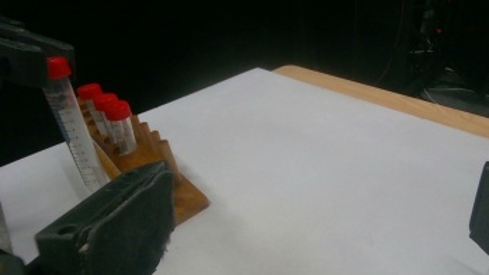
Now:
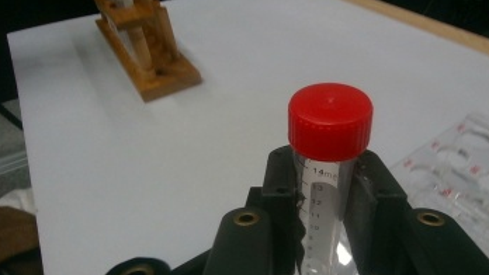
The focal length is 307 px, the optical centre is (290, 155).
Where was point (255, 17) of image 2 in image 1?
[244, 118]
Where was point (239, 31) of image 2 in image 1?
[233, 136]
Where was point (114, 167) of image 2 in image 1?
out of view
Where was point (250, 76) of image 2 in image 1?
[256, 190]
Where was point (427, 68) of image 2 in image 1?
[422, 155]
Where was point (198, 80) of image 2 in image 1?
[206, 204]
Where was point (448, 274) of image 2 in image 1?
on the gripper
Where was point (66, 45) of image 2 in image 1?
[58, 176]
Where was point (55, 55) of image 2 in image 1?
[48, 190]
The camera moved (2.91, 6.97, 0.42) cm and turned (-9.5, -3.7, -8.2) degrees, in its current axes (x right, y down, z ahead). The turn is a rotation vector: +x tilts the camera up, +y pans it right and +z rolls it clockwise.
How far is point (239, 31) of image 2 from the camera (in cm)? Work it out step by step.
Same point in image 1: (233, 136)
Lens distortion: small
Without the rotation = (233, 136) rotated by (9.5, 3.7, 8.2) degrees = (259, 78)
Disparity in y = 78 − 31 = 47 px
Pixels from centre = 78 − 155 = -77 px
Depth = (focal length × move down − pixels from centre × move ahead) / disparity = (307 × 6.97 − (-77) × 0.42) / 47 = (2139.79 − (-32.34)) / 47 = 2172.13 / 47 = 46.2 cm
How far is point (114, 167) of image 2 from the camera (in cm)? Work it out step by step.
Same point in image 1: out of view, so can't triangulate
Depth ≈ 25.8 cm
